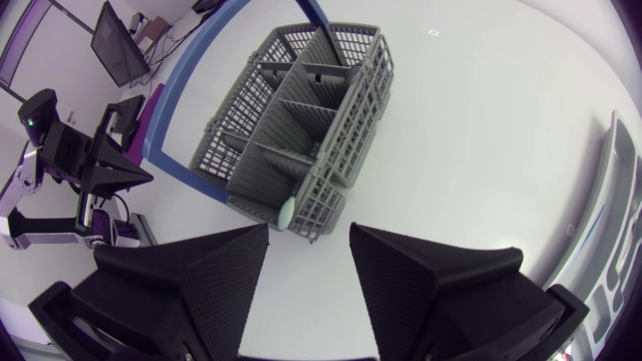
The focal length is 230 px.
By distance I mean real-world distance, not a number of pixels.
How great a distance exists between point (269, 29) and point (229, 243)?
1.834ft

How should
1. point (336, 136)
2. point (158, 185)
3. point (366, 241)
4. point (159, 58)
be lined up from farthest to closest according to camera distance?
point (159, 58) → point (158, 185) → point (336, 136) → point (366, 241)

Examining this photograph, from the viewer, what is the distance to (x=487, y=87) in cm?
24.1

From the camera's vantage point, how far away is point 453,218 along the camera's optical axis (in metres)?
0.218

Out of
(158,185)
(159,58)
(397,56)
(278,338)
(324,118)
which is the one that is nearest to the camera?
(324,118)

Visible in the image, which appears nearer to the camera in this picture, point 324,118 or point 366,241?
point 366,241

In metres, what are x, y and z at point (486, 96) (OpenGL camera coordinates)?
(0.244, 0.101, -0.239)

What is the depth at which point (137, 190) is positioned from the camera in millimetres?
505

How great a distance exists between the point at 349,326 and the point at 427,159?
0.222 metres

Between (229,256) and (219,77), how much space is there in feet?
1.726

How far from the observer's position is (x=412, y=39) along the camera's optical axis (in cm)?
31.5

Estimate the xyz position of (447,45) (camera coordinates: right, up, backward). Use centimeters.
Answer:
(22.3, 20.2, -28.4)

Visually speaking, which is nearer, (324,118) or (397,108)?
(324,118)

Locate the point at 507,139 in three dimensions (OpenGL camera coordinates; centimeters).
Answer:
(25.1, 3.7, -21.2)

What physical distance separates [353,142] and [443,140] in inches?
5.10

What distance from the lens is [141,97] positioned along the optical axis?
27.24 inches

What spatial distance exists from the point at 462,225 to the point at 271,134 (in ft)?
0.767

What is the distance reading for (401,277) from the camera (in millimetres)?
65

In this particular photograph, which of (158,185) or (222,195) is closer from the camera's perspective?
(222,195)

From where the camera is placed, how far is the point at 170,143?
0.490m

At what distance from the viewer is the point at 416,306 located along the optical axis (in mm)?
54

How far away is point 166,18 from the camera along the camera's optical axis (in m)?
1.382

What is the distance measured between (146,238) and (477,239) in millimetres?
580
